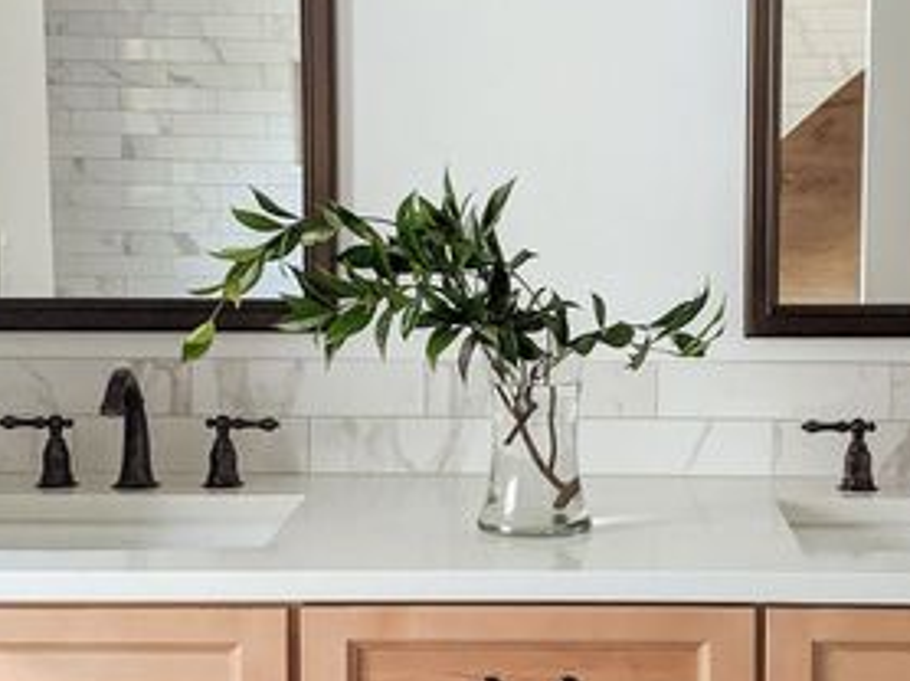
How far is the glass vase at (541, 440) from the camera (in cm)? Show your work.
Endpoints: (541, 371), (552, 537)
Actual size ≈ 18.9 cm
Size in the image = √((552 - 541)² + (537 - 371)²) = 166 px
Focal length ≈ 1870 px
Depth = focal length × actual size / size in the image = 1870 × 18.9 / 166 = 212.9 cm
